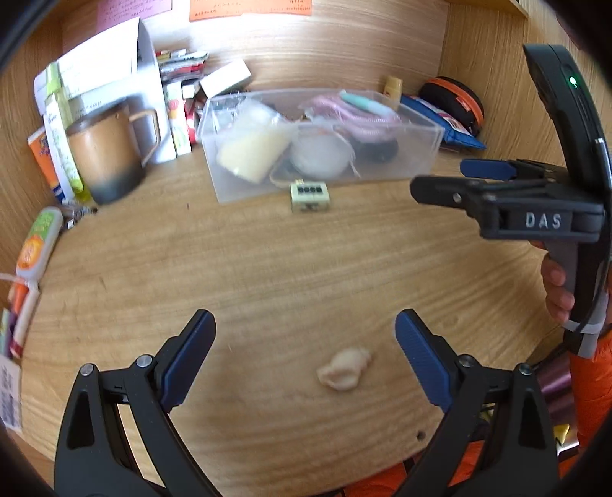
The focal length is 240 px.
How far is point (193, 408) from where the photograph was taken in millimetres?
96

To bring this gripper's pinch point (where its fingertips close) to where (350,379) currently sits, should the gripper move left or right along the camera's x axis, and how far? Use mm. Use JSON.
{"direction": "right", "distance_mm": 23}

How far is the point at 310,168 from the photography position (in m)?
0.207

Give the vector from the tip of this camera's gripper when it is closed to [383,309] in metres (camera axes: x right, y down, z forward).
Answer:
(0.051, 0.006, 0.014)

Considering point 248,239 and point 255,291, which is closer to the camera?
point 255,291

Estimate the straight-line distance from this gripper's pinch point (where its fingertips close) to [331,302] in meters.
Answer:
0.024

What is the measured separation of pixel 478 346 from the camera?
0.123 m

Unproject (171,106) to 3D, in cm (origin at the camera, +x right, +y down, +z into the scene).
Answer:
(-17.4, -18.3, 22.6)

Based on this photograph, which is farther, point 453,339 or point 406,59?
point 406,59

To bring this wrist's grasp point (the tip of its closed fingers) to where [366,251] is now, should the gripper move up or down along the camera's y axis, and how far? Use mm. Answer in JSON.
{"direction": "up", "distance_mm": 32}

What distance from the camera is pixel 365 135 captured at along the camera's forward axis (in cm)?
19.1

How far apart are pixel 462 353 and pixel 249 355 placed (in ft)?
0.455

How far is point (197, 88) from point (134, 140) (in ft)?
0.372

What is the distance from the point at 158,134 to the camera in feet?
0.697

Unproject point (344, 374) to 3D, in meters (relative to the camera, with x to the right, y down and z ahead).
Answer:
(0.020, 0.065, 0.107)

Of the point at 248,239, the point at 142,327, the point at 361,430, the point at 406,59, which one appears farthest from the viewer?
the point at 406,59

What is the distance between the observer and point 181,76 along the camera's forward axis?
0.678 feet

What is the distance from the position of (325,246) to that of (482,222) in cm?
11.9

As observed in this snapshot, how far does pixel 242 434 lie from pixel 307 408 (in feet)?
0.125

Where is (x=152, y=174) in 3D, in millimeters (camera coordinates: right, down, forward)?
(-199, -94, 246)

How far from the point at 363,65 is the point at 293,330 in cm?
46.4

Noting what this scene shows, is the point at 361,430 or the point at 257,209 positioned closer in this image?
the point at 361,430

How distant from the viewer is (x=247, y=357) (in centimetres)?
12.1

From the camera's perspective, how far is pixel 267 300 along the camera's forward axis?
14.6cm

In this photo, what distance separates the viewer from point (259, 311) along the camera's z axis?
141 mm

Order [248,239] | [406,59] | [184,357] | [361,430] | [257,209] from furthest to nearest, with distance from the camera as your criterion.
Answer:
1. [406,59]
2. [257,209]
3. [248,239]
4. [361,430]
5. [184,357]

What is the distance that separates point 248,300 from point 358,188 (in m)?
0.159
